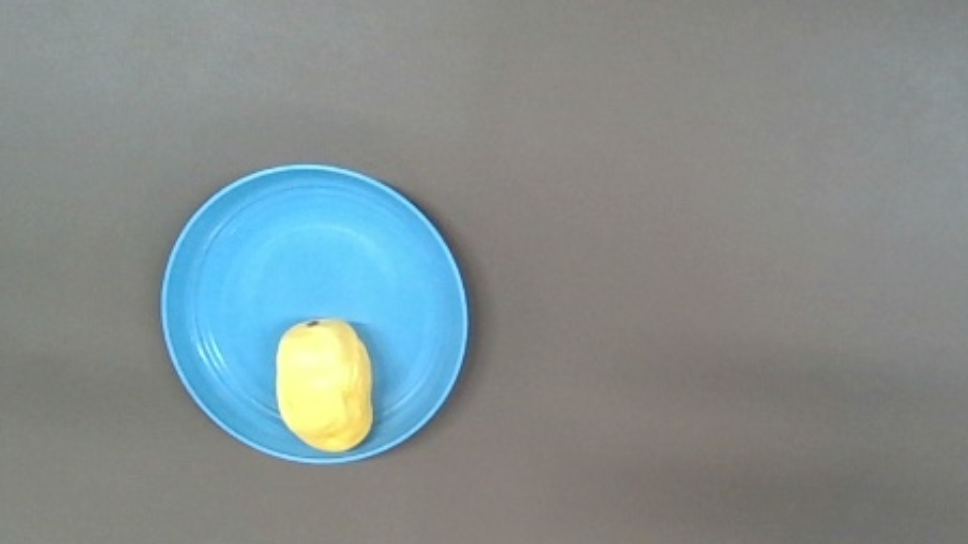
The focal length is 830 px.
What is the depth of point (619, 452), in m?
0.583
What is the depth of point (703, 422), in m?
0.579
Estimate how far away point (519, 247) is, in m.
0.552
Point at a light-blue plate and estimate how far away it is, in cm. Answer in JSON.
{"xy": [292, 245], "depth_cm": 54.6}
